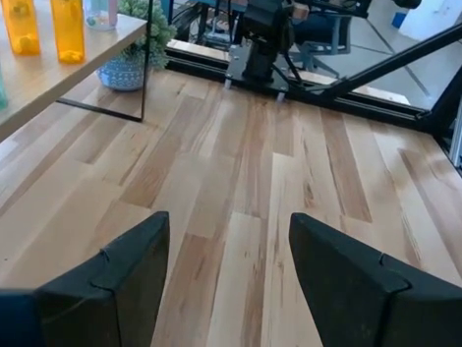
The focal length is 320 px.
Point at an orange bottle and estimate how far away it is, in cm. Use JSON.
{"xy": [68, 16], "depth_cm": 25.0}
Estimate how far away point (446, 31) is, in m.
0.520
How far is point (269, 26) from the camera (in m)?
0.552
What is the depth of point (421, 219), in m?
0.418
